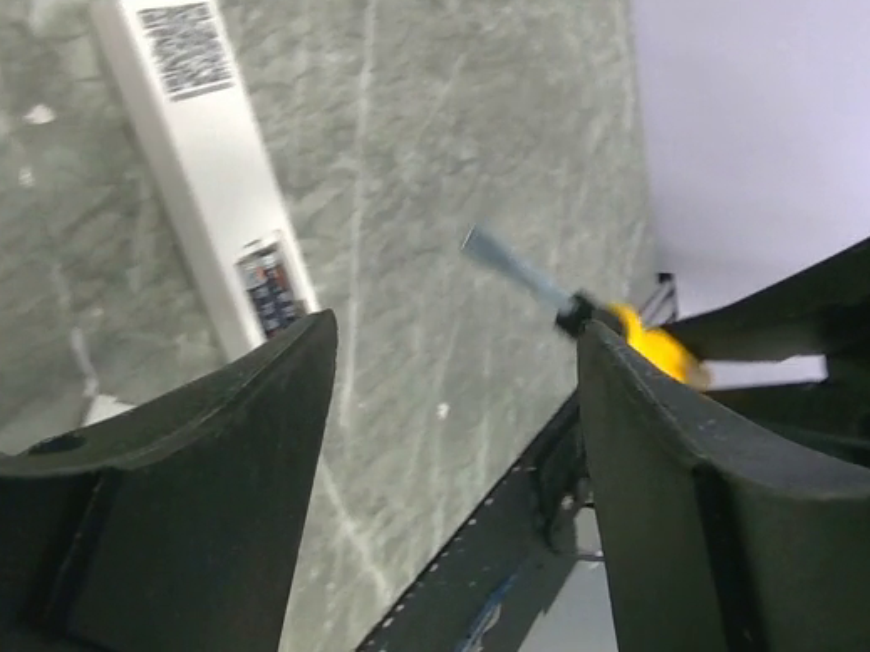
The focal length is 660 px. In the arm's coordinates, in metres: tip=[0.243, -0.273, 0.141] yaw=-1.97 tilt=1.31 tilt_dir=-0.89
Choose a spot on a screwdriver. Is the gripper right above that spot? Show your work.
Screwdriver: at (575, 307)
Where the gripper would land: (126, 330)
Offset right in the image ≈ 0.029 m
Offset up in the image ≈ 0.007 m
Image right, in the arm's axes = (cos(yaw), sin(yaw)) = (cos(-1.97), sin(-1.97)) = (-0.389, -0.921)
Image up, in the arm's axes = (-sin(yaw), cos(yaw)) = (0.921, -0.389)
Move = offset right × image right + offset up × image up = 0.029 × (-0.389, -0.921) + 0.007 × (0.921, -0.389) = (-0.005, -0.029) m
New position = tip + move = (0.243, -0.273) + (-0.005, -0.029) = (0.238, -0.302) m
Length of the move = √((-0.005)² + (-0.029)²) = 0.029 m
Lined up (within 0.02 m)? 0.029 ≥ 0.02, so no
